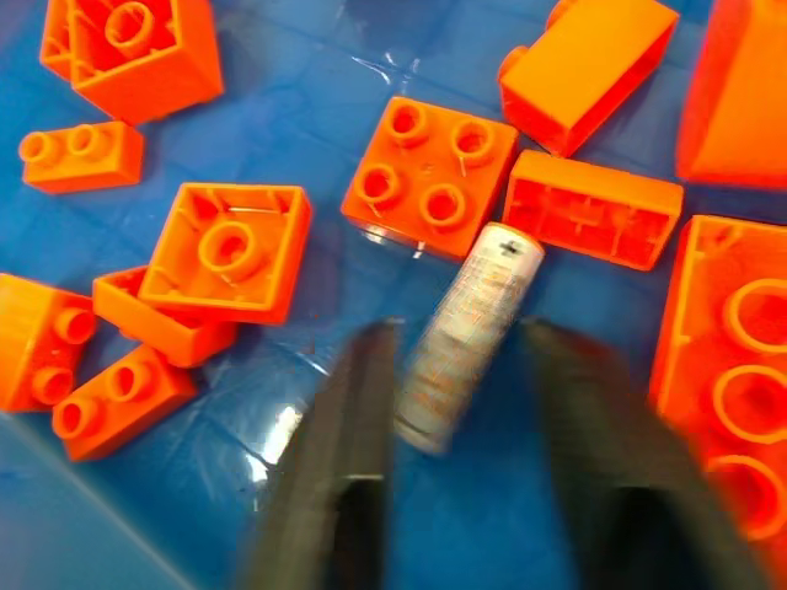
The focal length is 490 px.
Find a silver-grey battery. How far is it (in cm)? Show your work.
Position in the image: (474, 333)
Edges: (407, 442), (518, 230)
Apparent size = sqrt((518 - 407)^2 + (442 - 230)^2) = 239 px
Real size: about 4.9 cm
Distance = focal length * real size / apparent size = 490 * 4.9 / 239 = 10.0 cm
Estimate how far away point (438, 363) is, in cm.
10.0
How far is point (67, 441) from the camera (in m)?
0.119
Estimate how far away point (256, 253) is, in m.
0.114
